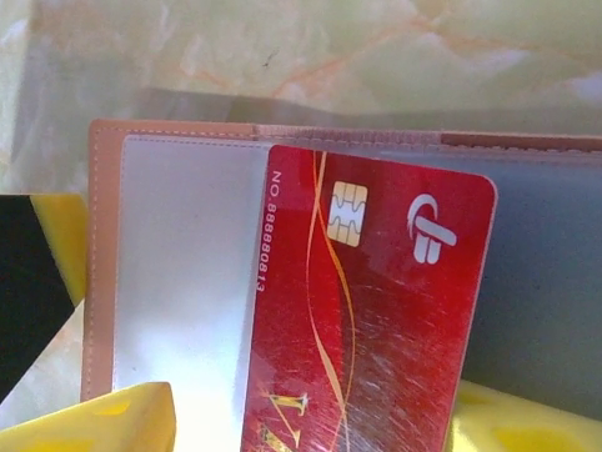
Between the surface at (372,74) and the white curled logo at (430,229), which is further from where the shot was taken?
The surface at (372,74)
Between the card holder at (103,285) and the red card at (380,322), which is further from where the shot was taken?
The card holder
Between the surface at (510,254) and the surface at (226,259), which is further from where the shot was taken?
The surface at (226,259)
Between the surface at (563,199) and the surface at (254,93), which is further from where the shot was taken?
The surface at (254,93)
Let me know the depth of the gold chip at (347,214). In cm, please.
Roughly 8.4 cm
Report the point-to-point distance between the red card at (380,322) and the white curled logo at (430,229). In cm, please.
Roughly 1.9 cm
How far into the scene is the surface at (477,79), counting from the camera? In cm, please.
Roughly 9.2 cm
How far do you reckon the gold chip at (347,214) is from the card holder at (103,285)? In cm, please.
Roughly 9.3 cm
